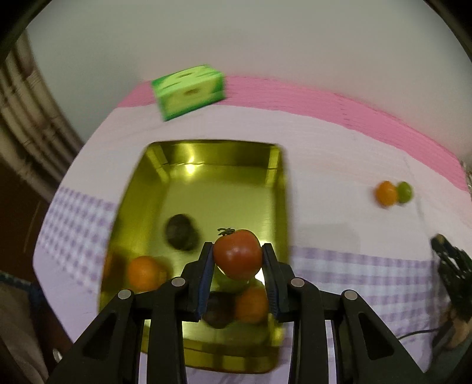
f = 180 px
Based on the image, is the red tomato at (236, 251) less than 2 cm across?
A: No B: Yes
Answer:
A
Consider the red tomato at (236, 251). Is the small orange at (386, 191) to its right or its left in the image?
A: right B: left
Answer:
A
right or left: where does the small orange at (386, 191) have to go to get to the gold metal tray at (220, 183)?
A: left B: right
Answer:
A
